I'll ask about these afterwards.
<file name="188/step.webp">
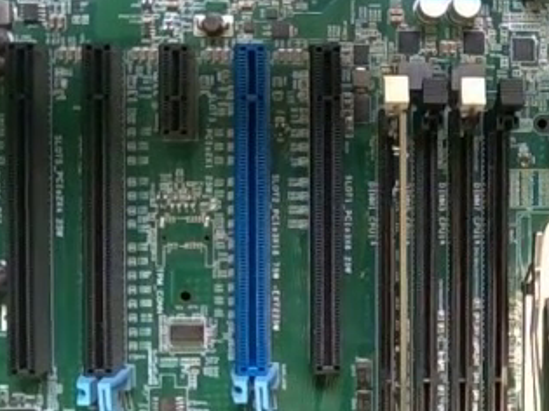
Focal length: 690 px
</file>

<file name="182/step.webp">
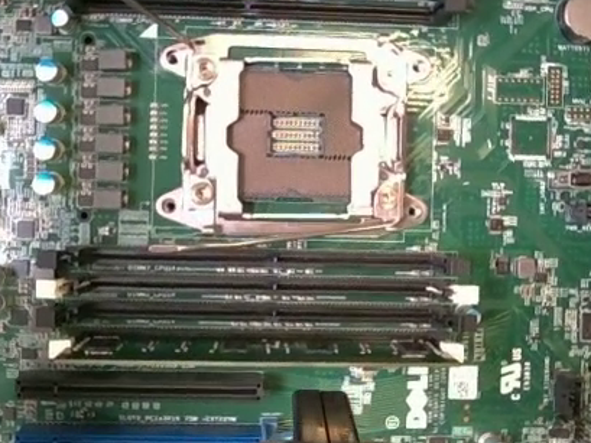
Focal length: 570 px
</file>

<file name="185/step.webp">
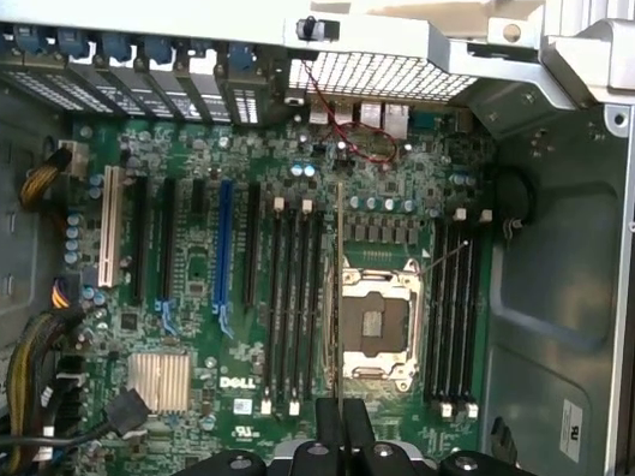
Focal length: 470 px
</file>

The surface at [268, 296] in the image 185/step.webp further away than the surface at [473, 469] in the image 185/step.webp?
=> yes
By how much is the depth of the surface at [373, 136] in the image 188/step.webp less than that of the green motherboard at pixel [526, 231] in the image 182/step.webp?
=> 3.1 cm
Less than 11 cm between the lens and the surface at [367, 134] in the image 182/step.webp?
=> no
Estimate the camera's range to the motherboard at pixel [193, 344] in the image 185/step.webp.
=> 35.4 cm
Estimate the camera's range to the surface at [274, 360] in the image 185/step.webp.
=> 35.8 cm
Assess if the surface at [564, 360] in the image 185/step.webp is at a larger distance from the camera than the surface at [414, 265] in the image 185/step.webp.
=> no
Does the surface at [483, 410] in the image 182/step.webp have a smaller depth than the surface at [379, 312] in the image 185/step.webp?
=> yes
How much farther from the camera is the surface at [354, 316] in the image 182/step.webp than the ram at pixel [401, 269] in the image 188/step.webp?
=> 2.9 cm
